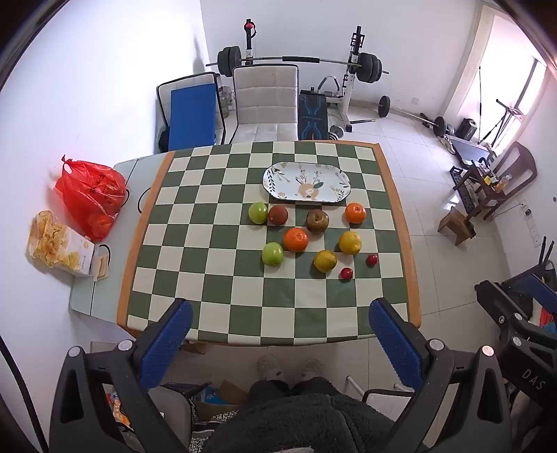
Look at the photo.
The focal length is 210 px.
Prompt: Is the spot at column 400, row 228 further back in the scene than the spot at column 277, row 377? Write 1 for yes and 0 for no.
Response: 0

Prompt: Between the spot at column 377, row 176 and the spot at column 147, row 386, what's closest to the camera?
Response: spot at column 147, row 386

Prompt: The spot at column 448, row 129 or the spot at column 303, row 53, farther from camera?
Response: spot at column 448, row 129

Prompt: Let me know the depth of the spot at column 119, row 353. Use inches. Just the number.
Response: 2.4

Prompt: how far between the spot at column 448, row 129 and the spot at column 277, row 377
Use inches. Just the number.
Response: 128.2

